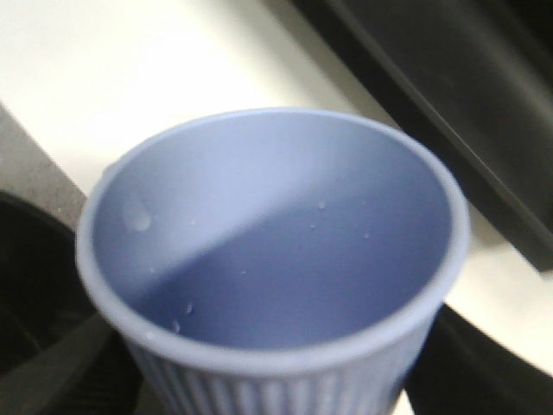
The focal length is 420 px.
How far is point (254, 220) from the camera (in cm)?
13.0
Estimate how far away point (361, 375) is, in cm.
6.9
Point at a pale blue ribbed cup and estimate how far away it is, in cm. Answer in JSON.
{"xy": [271, 254], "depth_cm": 13.5}
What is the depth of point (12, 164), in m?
0.435
